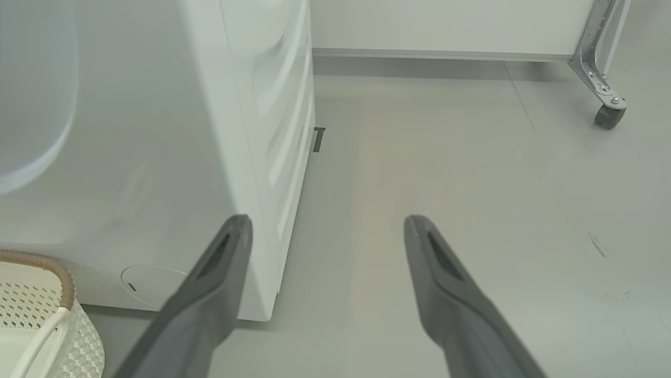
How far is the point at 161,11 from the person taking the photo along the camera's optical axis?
210 mm

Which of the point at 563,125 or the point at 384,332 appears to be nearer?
the point at 384,332

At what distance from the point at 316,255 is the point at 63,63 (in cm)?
40.9

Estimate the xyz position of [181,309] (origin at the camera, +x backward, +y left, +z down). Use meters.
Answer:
(-0.071, 0.029, 0.023)

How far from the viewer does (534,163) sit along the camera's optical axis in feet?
2.419

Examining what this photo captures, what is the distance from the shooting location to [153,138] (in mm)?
274

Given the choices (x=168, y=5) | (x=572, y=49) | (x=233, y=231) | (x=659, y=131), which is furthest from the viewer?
(x=572, y=49)

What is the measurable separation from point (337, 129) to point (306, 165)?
0.139 m

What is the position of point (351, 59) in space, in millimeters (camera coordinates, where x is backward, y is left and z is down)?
(-1027, -40, -342)

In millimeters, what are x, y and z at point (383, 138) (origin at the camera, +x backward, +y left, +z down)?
(-787, -94, -103)

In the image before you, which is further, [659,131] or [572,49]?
[572,49]

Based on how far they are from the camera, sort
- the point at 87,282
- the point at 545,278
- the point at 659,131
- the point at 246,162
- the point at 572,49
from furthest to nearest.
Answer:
the point at 572,49
the point at 659,131
the point at 545,278
the point at 87,282
the point at 246,162

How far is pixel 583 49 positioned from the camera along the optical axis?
88.1 centimetres

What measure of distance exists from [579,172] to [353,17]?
1.771 feet

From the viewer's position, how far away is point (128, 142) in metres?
0.277

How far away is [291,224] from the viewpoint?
569 mm

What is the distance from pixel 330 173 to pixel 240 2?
0.439m

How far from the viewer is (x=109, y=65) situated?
9.22 inches

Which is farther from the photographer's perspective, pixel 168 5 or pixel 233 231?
pixel 168 5

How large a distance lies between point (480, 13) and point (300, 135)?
518 millimetres

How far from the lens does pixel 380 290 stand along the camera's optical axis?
536 millimetres

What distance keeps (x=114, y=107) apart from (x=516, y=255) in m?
0.553

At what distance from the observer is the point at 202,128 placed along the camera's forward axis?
0.872ft
